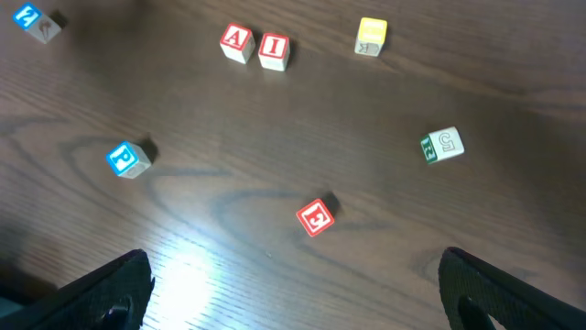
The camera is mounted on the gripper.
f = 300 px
Scanning the photo bottom row first and moving up, which gets encountered earlier, the white cube located at 273,51 or the green-lettered cube located at 442,146?
the green-lettered cube
Compared with the green-lettered cube located at 442,146, does the white cube located at 273,51 have more room between it and the photo's top edge?
no
Should the camera pan right to bring the green-lettered cube located at 442,146 to the centre of the shot?
yes
